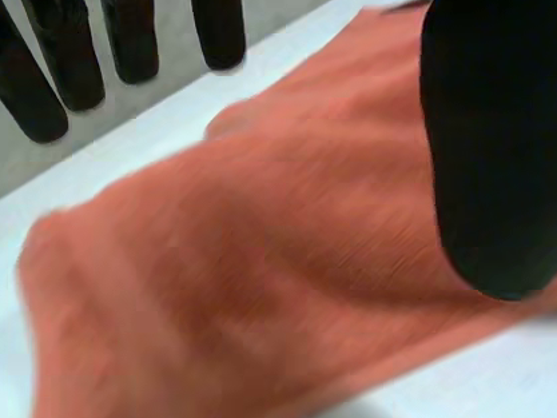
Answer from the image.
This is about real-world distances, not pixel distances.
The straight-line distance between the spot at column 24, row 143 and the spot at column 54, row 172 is 6 centimetres.
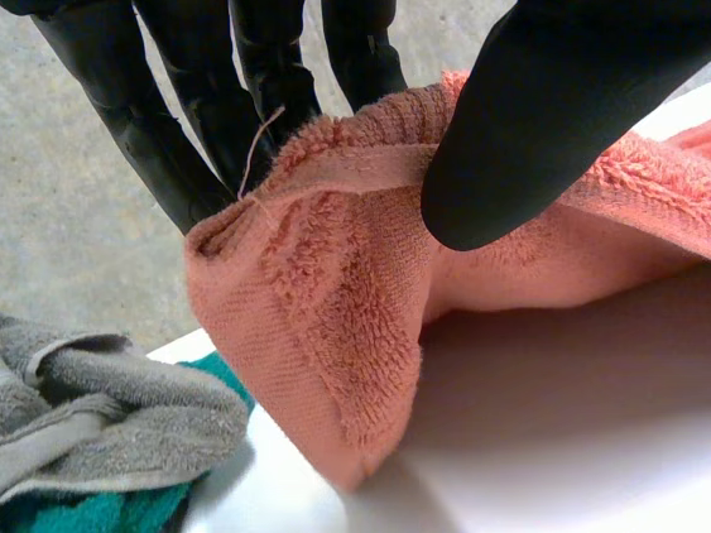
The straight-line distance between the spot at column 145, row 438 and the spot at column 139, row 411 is 4 centimetres.
